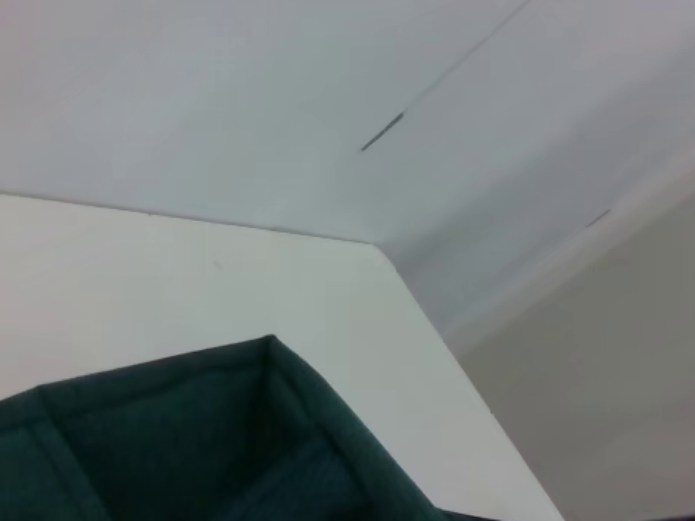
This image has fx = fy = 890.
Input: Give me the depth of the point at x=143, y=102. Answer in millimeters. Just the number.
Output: 485
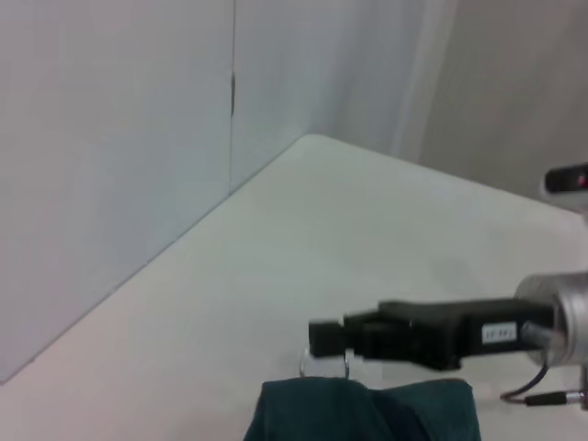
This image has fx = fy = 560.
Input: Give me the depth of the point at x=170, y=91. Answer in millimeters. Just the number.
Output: 466
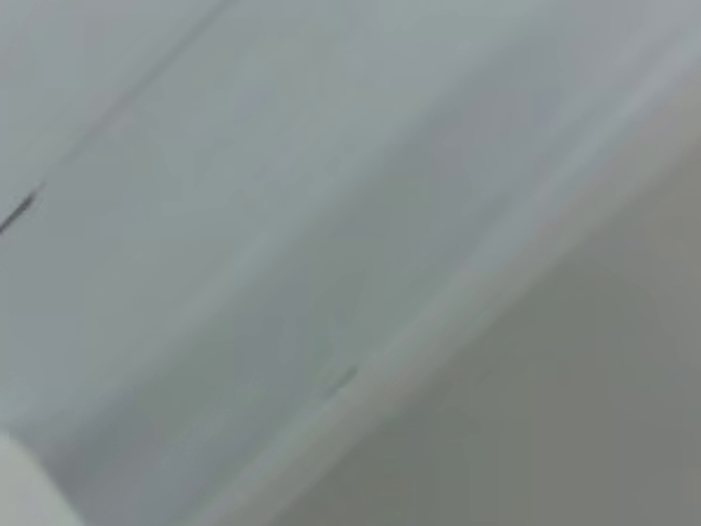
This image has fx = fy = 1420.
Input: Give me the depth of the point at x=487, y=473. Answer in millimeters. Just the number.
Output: 1470
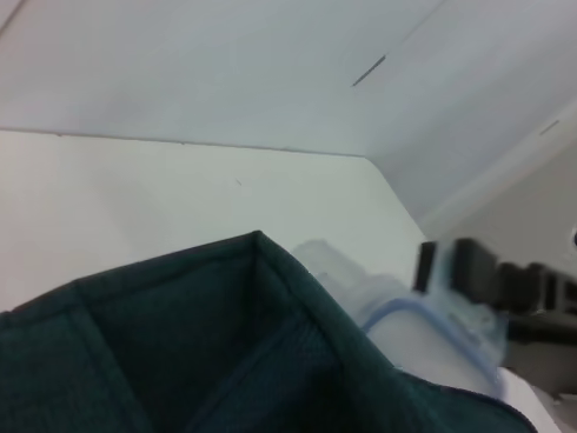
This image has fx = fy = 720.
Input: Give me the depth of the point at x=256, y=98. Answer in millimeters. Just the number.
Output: 597
